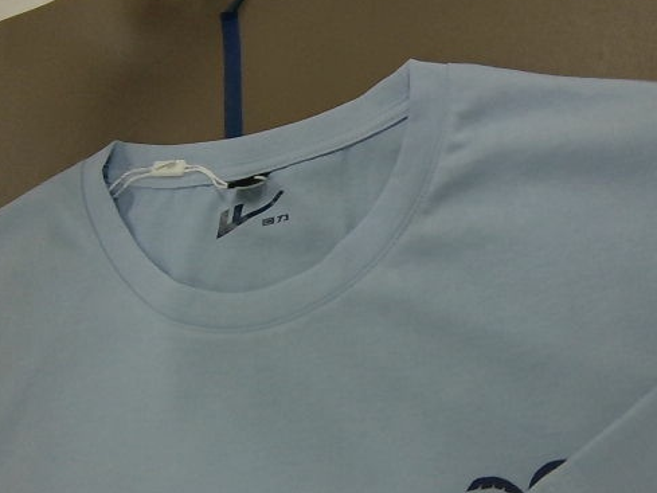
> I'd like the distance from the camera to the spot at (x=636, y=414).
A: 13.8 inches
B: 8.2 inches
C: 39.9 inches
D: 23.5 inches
B
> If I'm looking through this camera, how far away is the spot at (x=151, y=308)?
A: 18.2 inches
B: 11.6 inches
B
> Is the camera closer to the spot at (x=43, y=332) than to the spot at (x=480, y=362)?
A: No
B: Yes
A
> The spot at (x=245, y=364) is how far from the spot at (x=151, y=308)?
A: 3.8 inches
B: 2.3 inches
B
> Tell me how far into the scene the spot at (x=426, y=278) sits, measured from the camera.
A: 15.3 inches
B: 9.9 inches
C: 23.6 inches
B
